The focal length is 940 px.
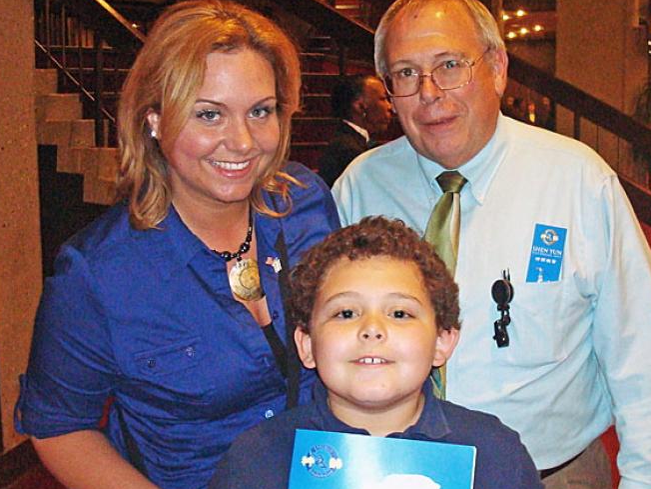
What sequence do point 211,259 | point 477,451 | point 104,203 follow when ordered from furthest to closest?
1. point 104,203
2. point 211,259
3. point 477,451

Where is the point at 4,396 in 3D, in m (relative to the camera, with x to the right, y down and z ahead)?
(-1.55, 0.73, 4.52)

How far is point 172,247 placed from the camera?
1.89 meters

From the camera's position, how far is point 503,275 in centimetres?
210

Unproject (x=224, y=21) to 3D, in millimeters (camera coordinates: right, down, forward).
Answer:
(-200, -439, 1853)

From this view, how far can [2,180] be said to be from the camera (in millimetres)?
4433

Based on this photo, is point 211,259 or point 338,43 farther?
point 338,43

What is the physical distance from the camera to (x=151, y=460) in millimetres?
1890

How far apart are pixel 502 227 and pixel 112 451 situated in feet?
3.21

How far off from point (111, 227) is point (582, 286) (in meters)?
1.03

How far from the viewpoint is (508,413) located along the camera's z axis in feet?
6.75

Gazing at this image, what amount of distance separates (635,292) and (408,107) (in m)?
0.65

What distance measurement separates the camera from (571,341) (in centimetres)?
210

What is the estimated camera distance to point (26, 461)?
4.77 meters

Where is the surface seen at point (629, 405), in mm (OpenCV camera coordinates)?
(671, 355, 2061)

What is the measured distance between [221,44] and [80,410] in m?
0.77

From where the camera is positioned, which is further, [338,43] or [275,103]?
[338,43]

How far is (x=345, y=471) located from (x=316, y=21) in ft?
17.9

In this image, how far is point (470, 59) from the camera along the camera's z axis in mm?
2116

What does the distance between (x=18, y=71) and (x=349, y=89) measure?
6.90 ft

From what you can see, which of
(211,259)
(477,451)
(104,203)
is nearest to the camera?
(477,451)

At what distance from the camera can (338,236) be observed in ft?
5.76

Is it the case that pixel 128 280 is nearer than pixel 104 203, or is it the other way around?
pixel 128 280
